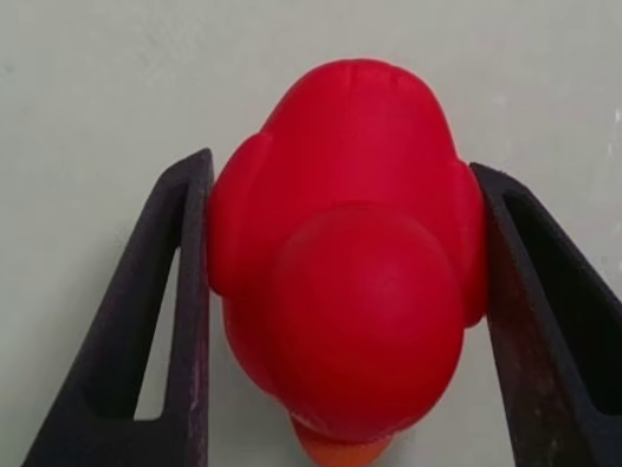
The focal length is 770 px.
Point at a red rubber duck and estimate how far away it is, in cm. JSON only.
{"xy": [344, 241], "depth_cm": 10.7}
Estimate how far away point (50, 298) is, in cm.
15.1
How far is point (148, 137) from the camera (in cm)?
15.6
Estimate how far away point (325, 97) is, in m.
0.126
